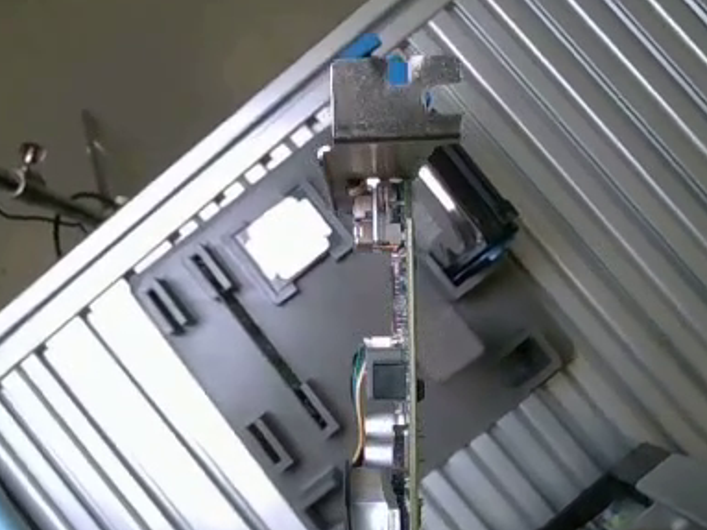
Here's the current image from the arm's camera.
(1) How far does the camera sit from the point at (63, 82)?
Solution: around 1.375 m
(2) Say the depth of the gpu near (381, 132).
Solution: around 0.138 m
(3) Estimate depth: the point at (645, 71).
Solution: around 0.494 m
